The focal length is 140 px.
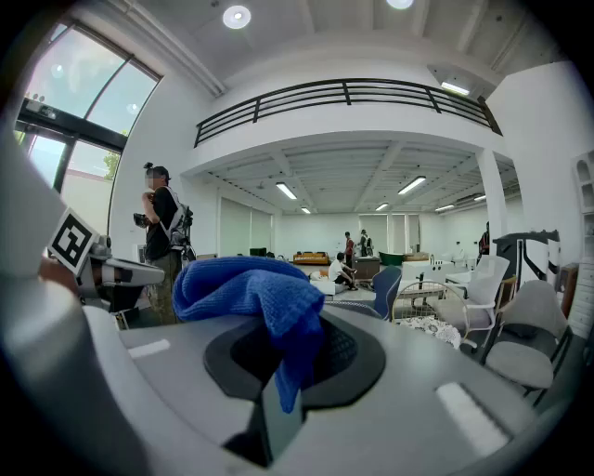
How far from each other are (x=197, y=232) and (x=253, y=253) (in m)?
1.927

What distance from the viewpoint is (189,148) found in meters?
2.235

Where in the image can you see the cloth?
[252, 294]

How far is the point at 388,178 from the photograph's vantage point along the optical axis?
3.117 m

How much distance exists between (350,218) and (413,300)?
4.490 metres

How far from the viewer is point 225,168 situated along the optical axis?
273.3 centimetres

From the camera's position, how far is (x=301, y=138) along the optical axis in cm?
159.6

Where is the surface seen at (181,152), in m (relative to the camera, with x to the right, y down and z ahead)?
(-2.406, -1.702, 2.104)

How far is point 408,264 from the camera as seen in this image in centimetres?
329.8

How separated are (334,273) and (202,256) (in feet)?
10.676

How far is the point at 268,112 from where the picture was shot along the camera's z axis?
1.855m

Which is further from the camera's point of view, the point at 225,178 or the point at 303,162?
the point at 225,178

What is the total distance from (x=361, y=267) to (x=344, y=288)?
0.911m

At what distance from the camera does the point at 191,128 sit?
212.2 cm

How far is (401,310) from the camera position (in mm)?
1454

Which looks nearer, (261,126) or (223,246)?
(261,126)

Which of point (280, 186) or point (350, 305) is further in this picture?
point (280, 186)

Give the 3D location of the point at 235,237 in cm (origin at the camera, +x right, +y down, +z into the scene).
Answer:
(-199.4, 6.3, 413.2)
